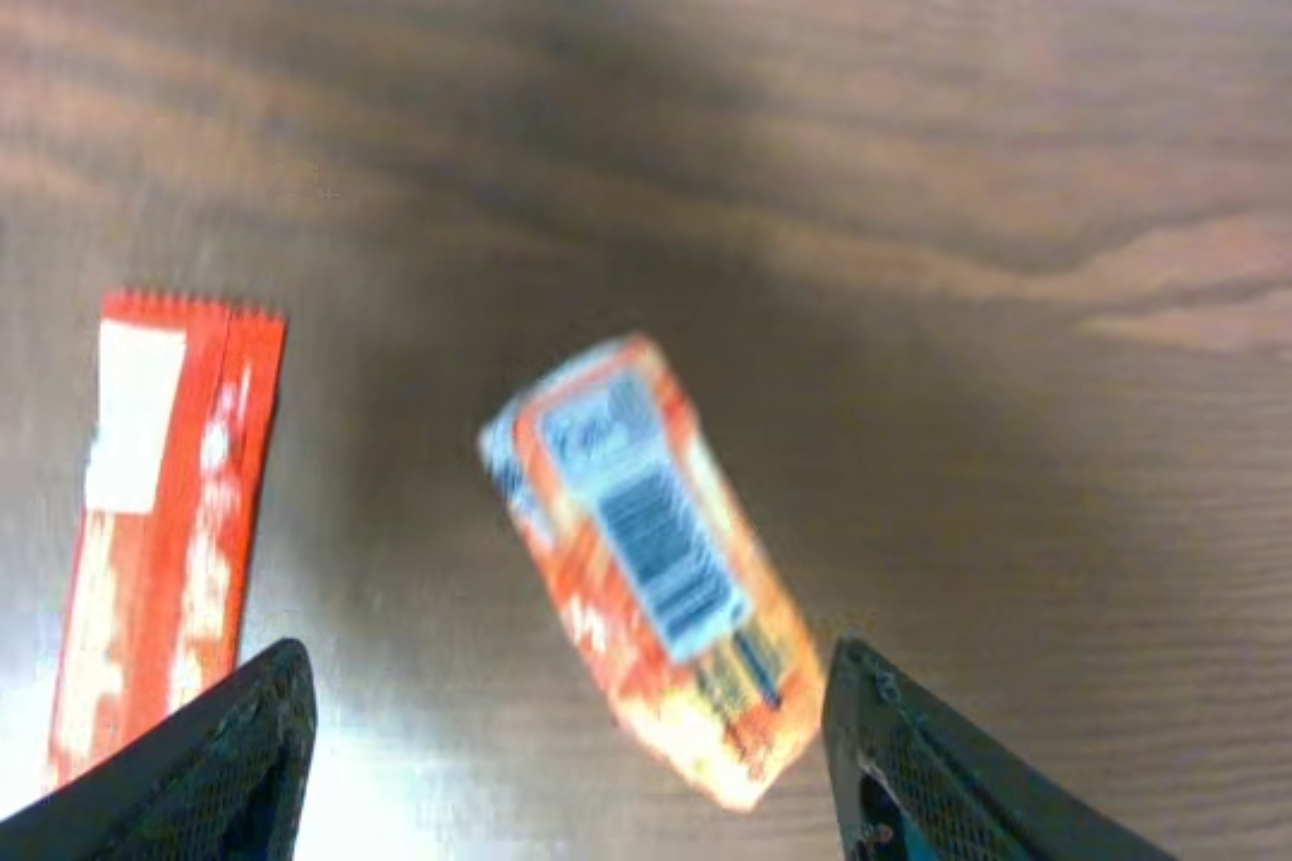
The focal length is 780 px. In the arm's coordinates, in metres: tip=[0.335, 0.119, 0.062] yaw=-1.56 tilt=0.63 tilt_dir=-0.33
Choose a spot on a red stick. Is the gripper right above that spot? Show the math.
Red stick: at (166, 563)
Going straight down, the gripper lands at: (478, 643)
Offset right in the picture ≈ -0.062 m
Offset up in the picture ≈ 0.017 m
Picture right, in the arm's axes = (cos(yaw), sin(yaw)) = (cos(-1.56), sin(-1.56)) = (0.011, -1.000)
Picture up, in the arm's axes = (-sin(yaw), cos(yaw)) = (1.000, 0.011)
Move = offset right × picture right + offset up × picture up = -0.062 × (0.011, -1.000) + 0.017 × (1.000, 0.011) = (0.016, 0.062) m
New position = tip + move = (0.335, 0.119) + (0.016, 0.062) = (0.351, 0.181) m
Length of the move = √(0.016² + 0.062²) = 0.064 m
Lined up (within 0.02 m)? 0.064 ≥ 0.02, so no
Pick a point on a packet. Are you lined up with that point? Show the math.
Packet: at (663, 570)
Going straight down, the gripper lands at: (478, 643)
Offset right in the picture ≈ 0.022 m
Offset up in the picture ≈ 0.017 m
Picture right, in the arm's axes = (cos(yaw), sin(yaw)) = (cos(-1.56), sin(-1.56)) = (0.011, -1.000)
Picture up, in the arm's axes = (-sin(yaw), cos(yaw)) = (1.000, 0.011)
Move = offset right × picture right + offset up × picture up = 0.022 × (0.011, -1.000) + 0.017 × (1.000, 0.011) = (0.017, -0.022) m
New position = tip + move = (0.335, 0.119) + (0.017, -0.022) = (0.352, 0.097) m
Length of the move = √(0.017² + (-0.022)²) = 0.028 m
Lined up (within 0.02 m)? 0.028 ≥ 0.02, so no
